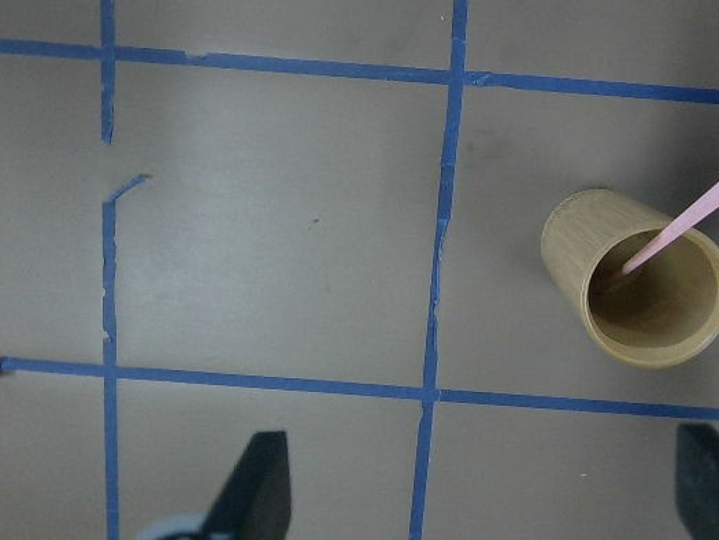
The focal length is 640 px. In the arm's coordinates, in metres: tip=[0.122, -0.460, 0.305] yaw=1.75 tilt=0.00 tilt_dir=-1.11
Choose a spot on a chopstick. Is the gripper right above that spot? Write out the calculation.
Chopstick: pixel (703, 209)
Spot straight below the gripper: (450, 242)
Error right in the image ≈ 0.113 m
Error up in the image ≈ 0.041 m
Image right, in the arm's axes = (cos(yaw), sin(yaw)) = (cos(1.75), sin(1.75)) = (-0.178, 0.984)
Image up, in the arm's axes = (-sin(yaw), cos(yaw)) = (-0.984, -0.178)
Move = error right × image right + error up × image up = 0.113 × (-0.178, 0.984) + 0.041 × (-0.984, -0.178) = (-0.060, 0.104) m
Goal = tip + move = (0.122, -0.460) + (-0.060, 0.104) = (0.062, -0.356) m
Length of the move = √((-0.060)² + 0.104²) = 0.120 m
Lined up (within 0.02 m)? 0.120 ≥ 0.02, so no
